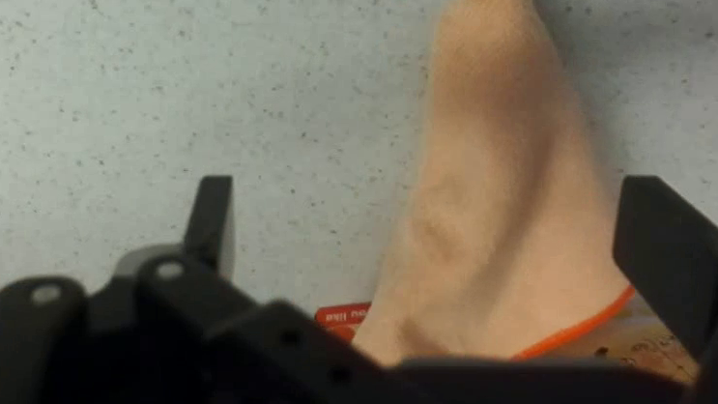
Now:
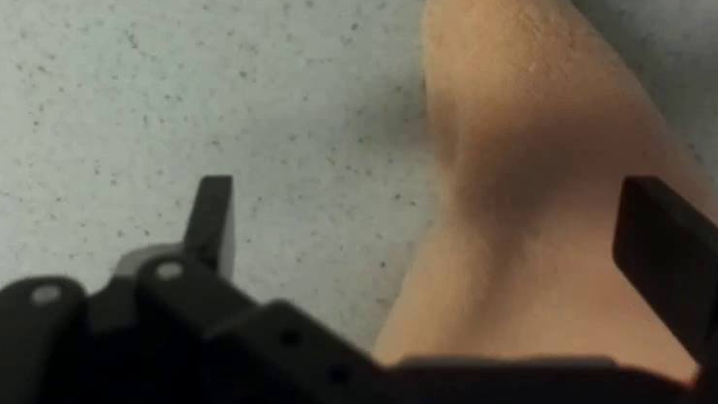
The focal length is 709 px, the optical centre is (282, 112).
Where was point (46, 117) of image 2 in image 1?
[21, 64]
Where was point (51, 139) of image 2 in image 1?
[24, 82]
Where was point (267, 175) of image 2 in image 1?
[200, 116]
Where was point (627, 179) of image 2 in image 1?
on the gripper
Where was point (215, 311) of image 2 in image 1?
on the gripper
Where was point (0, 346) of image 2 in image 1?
on the gripper
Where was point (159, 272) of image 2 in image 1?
on the gripper
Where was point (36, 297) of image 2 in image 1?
on the gripper
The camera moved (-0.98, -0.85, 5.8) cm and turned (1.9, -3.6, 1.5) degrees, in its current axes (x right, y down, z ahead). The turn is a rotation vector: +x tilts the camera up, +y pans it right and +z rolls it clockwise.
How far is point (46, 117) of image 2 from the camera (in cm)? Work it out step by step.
In image 1: (21, 64)
Lens distortion: small
With the camera's turn undone = (21, 64) rotated by (-1.9, 3.6, -1.5) degrees = (70, 94)
Shift in x = 70 - 46 = 24 px
Pixels from centre = 70 - 282 = -212 px
Depth = (focal length * move right - pixels from centre * move ahead) / shift = (709 * (-0.98) - (-212) * 5.8) / 24 = (-694.82 - (-1229.6)) / 24 = 534.78 / 24 = 22.3 cm
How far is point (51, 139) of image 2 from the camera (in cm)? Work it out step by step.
In image 1: (24, 82)
Lens distortion: small
With the camera's turn undone = (24, 82) rotated by (-1.9, 3.6, -1.5) degrees = (73, 112)
Shift in y = 112 - 139 = -27 px
Pixels from centre = 112 - 112 = 0 px
Depth = (focal length * move down - pixels from centre * move ahead) / shift = (709 * (-0.85) - 0 * 5.8) / (-27) = (-602.65 - 0) / (-27) = -602.65 / (-27) = 22.3 cm
